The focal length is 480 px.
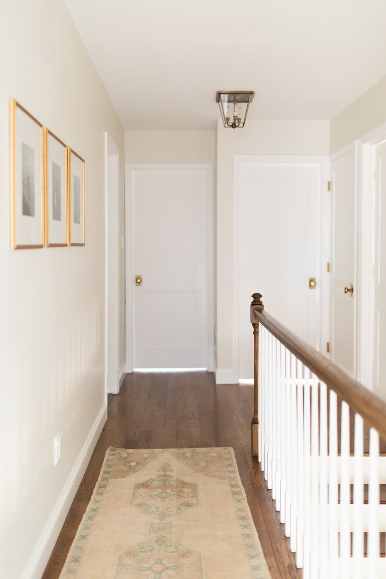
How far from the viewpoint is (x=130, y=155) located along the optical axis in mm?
4848

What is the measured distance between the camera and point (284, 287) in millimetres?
4609

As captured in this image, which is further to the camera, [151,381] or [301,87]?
[151,381]

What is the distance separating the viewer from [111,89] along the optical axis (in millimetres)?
3521

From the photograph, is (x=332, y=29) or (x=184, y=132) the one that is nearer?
(x=332, y=29)

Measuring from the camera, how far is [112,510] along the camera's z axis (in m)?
2.32

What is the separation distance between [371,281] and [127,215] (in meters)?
2.45

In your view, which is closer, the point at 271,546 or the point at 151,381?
the point at 271,546

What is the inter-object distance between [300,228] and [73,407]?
9.44ft

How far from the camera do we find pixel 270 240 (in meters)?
4.57

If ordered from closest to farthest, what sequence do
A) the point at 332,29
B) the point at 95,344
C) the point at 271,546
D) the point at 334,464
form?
the point at 334,464
the point at 271,546
the point at 332,29
the point at 95,344

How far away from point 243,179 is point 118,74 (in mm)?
1653

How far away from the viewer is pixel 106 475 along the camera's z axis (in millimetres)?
2680

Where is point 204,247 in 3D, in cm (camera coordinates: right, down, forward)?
(11, -43, 498)

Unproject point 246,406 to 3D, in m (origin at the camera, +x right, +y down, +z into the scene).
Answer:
(0.43, 0.94, 3.88)

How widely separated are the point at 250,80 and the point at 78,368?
2264 mm

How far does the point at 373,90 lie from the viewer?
11.4 feet

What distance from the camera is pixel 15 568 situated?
1.59 metres

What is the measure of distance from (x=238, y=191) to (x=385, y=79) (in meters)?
1.58

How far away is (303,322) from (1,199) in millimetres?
3605

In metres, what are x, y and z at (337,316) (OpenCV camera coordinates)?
(1.30, 0.24, 4.37)

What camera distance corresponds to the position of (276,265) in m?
4.60

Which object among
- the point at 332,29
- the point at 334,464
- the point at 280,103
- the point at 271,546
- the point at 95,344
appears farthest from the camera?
the point at 280,103
